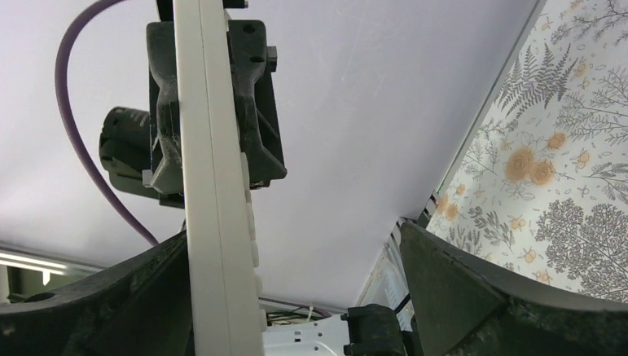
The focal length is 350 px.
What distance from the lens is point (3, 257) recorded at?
0.70 meters

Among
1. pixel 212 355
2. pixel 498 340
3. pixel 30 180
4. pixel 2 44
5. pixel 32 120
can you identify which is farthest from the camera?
pixel 30 180

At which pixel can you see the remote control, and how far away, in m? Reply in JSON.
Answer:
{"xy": [209, 193], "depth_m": 0.111}

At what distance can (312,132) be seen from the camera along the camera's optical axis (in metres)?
0.65

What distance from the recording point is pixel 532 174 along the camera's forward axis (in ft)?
1.40

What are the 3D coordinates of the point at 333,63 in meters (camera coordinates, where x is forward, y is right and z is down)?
(0.599, 0.033, -0.193)

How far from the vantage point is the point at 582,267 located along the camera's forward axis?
1.099ft

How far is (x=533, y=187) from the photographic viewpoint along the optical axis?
418 millimetres

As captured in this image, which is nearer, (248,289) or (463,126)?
(248,289)

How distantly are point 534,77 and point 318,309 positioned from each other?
2.146 ft

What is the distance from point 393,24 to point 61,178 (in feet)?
2.19

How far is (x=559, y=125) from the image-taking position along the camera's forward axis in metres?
0.41

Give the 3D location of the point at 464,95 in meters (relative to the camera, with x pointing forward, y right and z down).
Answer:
(0.630, 0.266, -0.145)

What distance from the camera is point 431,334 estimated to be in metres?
0.11

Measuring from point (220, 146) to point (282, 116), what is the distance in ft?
1.74

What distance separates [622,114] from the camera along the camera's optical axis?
0.34 metres

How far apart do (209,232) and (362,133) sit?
57.4cm

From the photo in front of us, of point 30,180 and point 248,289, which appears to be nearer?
point 248,289
